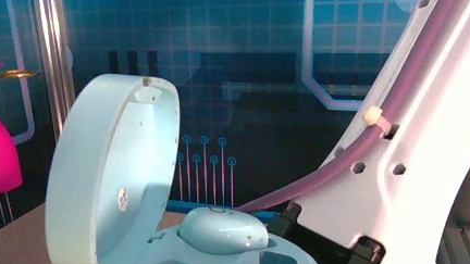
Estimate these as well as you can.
Would pulling the lid near <86, 211> toward the whitish earbud near <217, 230> mean dragging it to the left in the image?
no
Starting at the lid near <86, 211> and applying the offset to the whitish earbud near <217, 230> twice, on which side of the whitish earbud near <217, 230> do you land, right or left?
right
